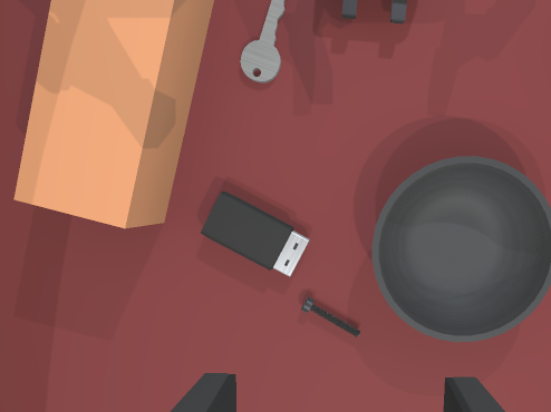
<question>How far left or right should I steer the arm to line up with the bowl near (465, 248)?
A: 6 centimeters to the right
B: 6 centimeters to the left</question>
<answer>A</answer>
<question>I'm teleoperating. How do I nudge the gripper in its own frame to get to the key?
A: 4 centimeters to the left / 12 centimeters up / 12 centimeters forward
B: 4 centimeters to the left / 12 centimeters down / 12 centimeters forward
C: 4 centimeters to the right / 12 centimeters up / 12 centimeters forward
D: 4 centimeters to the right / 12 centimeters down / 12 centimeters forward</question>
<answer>A</answer>
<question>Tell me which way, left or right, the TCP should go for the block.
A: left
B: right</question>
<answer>A</answer>
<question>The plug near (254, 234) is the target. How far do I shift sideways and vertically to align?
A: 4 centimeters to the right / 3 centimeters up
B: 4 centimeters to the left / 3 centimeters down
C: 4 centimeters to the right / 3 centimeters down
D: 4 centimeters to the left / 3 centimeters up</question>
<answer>D</answer>
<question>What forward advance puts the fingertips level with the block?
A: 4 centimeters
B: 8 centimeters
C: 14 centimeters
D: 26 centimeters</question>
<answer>B</answer>
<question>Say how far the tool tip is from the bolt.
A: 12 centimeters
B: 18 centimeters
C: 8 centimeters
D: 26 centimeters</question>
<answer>A</answer>
